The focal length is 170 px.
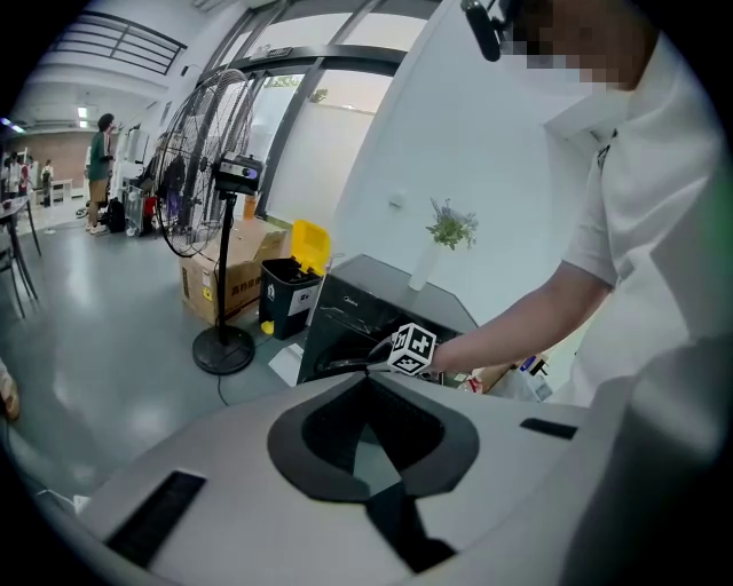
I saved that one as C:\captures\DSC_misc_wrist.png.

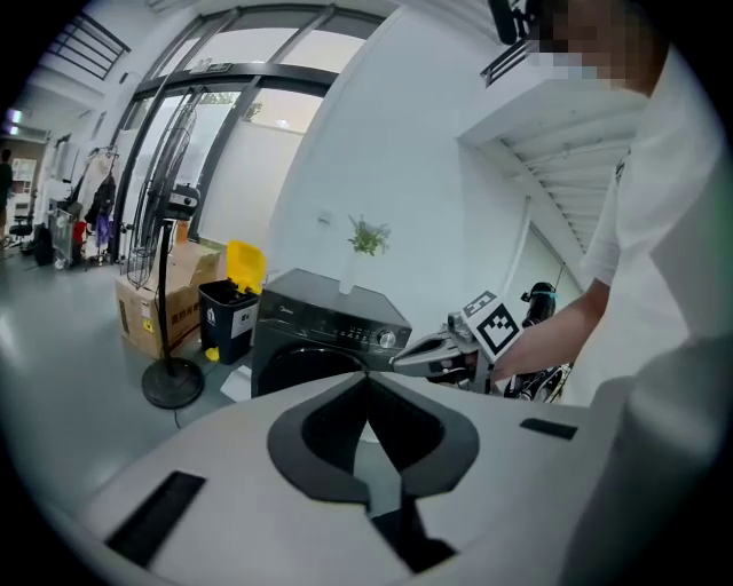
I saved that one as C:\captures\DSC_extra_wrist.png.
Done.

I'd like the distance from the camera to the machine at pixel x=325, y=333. around 23.6 inches
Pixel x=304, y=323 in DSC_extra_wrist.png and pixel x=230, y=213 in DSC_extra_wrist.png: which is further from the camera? pixel x=230, y=213 in DSC_extra_wrist.png
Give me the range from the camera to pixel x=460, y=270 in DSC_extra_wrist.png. around 58.3 inches
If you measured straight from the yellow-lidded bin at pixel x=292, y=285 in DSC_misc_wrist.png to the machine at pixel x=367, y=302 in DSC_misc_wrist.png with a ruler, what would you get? around 27.4 inches
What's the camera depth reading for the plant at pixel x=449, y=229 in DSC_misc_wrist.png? around 23.1 inches
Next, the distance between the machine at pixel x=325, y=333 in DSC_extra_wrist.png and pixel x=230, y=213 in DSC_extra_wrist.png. around 61.6 inches
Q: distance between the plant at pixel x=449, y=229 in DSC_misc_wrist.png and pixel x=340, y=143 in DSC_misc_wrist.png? around 50.9 inches
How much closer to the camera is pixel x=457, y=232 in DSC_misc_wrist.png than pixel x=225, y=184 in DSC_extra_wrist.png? 25.1 inches
